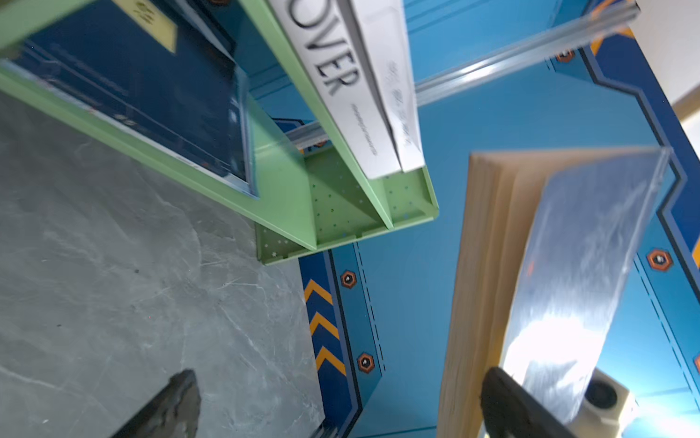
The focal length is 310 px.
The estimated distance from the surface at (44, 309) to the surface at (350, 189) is 46.0 cm.
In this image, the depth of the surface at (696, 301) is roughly 66.6 cm.
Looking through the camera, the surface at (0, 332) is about 23.8 cm away.
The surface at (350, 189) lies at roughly 62.3 cm from the camera.
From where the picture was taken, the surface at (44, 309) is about 26.9 cm away.
